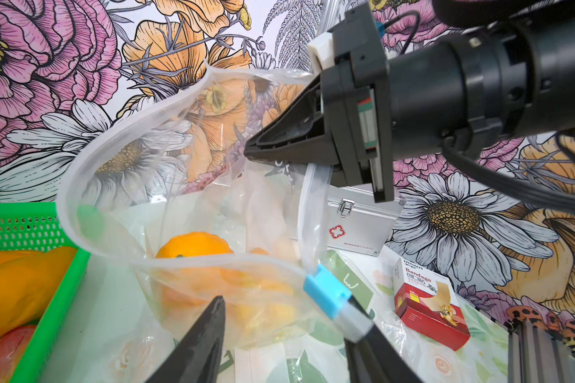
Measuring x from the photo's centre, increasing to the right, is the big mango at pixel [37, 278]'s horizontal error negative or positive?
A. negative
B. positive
A
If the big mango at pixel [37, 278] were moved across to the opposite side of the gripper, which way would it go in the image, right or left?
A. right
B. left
A
